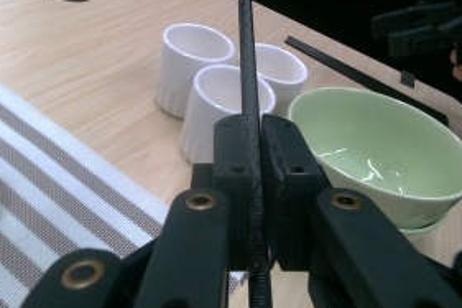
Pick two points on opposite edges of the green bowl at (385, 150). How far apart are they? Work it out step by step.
True size ≈ 11.8 cm
Edges: (301, 94), (456, 202)
Size in the image = sqrt((456 - 301)^2 + (202 - 94)^2) = 189 px
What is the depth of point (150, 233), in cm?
23.6
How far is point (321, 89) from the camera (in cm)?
27.7
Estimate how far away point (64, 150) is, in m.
0.269
